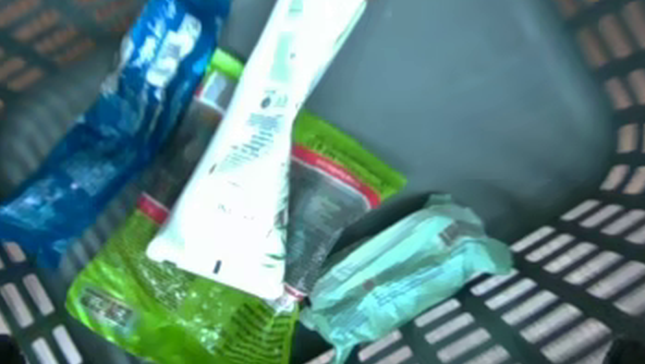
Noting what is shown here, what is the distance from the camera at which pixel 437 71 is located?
0.384m

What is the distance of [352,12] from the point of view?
0.338m

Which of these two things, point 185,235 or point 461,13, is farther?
point 461,13

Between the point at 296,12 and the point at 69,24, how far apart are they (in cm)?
12.5

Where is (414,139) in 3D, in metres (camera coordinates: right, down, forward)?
(0.059, -0.027, 0.385)

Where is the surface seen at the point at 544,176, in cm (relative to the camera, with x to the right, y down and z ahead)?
(14.0, -0.4, 38.5)

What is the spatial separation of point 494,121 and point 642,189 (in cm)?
9.7

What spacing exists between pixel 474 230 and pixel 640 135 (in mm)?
111

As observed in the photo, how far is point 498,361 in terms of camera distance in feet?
0.844

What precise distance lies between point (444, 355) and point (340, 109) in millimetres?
167

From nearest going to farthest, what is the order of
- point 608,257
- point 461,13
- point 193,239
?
point 608,257
point 193,239
point 461,13

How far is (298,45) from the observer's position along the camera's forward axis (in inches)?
12.93

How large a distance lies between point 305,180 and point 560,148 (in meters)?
0.166

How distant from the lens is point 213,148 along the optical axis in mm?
333

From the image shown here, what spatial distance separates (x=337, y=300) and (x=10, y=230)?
188 mm

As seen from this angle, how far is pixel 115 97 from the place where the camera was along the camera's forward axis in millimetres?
352

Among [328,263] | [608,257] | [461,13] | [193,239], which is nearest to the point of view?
[608,257]

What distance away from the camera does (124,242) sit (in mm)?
348

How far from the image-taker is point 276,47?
0.331 m

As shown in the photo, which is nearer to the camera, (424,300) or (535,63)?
(424,300)

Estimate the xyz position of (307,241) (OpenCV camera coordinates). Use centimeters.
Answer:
(-0.9, 3.4, 34.8)

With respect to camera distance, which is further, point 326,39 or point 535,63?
point 535,63

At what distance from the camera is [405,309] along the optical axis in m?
0.325
